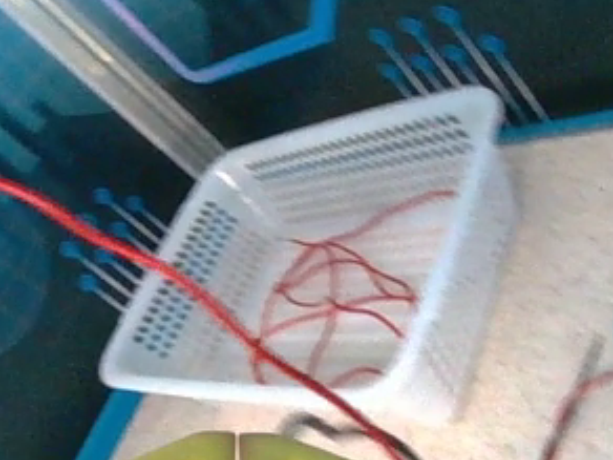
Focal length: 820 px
Question: What is the distance between the camera and pixel 192,274? Answer in a sentence.
Answer: Looking through the camera, pixel 192,274 is about 79.3 centimeters away.

Question: how far away is pixel 347,89 from the camera in this shot
Answer in a sentence.
Answer: The depth at pixel 347,89 is 80.7 centimeters.

Question: How far is pixel 118,353 away from pixel 15,217? Answer in a sentence.
Answer: The straight-line distance between pixel 118,353 and pixel 15,217 is 22.4 centimeters.

Question: pixel 118,93 vs pixel 603,221, which is further away
Answer in a sentence.
Answer: Of pixel 118,93 and pixel 603,221, the one farther from the camera is pixel 118,93.

Question: I'd like the distance from the camera to pixel 118,353. Answer in a sentence.
Answer: The depth of pixel 118,353 is 72.9 centimeters.

Question: How much distance separates the camera from pixel 64,198? Answer in a sentence.
Answer: From the viewpoint of this photo, pixel 64,198 is 89.0 centimeters away.

Question: Estimate how far from the lens pixel 15,217 is. Answer in a sentence.
Answer: The range from the camera to pixel 15,217 is 85.1 centimeters.

